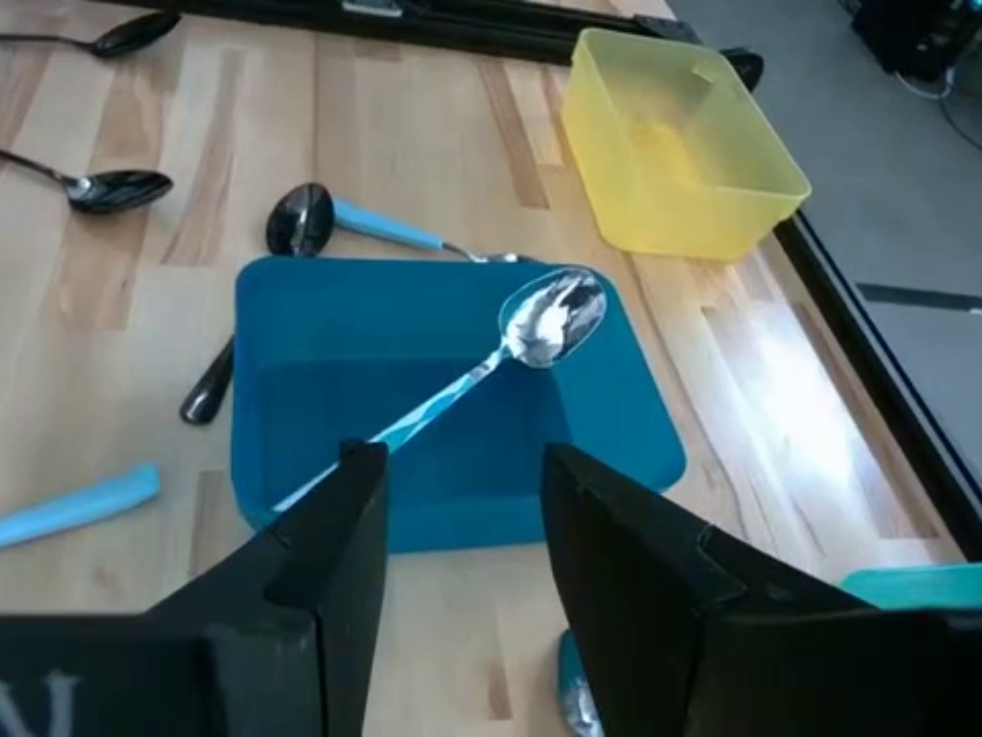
Q1. From the camera's view, to reach the light blue handle seen at (115, 494), which way must the blue tray seen at (361, 330) travel horizontally?
A1. Left.

Q2. In the image, which vertical direction moves the gripper toward the light blue handle seen at (115, 494)?
A2. Down.

Q3. Using the blue tray seen at (361, 330) as the anchor, which vertical direction in the image is the light blue handle seen at (115, 494)? Answer up or down.
A3. Down.

